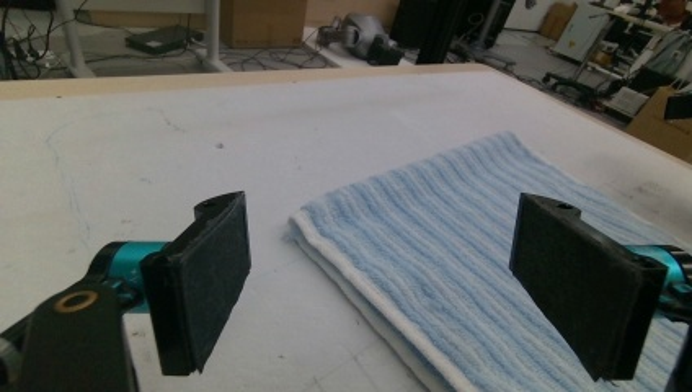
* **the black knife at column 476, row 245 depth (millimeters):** Not in frame
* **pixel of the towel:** column 456, row 245
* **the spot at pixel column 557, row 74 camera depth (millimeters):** 3295
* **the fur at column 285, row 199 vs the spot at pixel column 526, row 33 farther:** Not in this picture
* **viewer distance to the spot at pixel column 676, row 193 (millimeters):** 376
